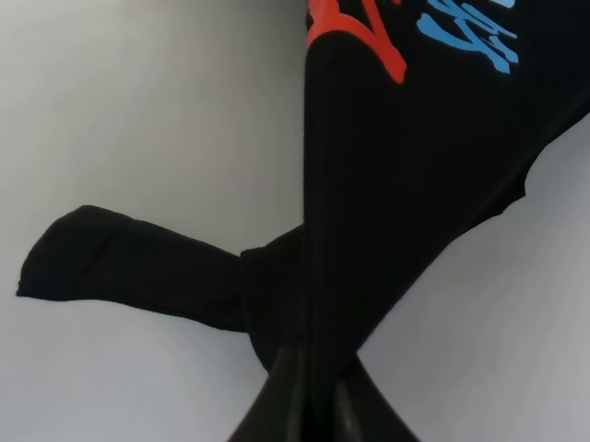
> Which is the more faraway one, the surface at <487, 260> or the surface at <38, 142>?
surface at <487, 260>
> How far does the camera sit from the surface at <539, 258>? [cm]
40.0
> The surface at <194, 91> or the surface at <423, 311>: which one is nearer the camera?
surface at <194, 91>
> How far does the surface at <481, 418> sit from the surface at <194, 91>? [cm]
31.1
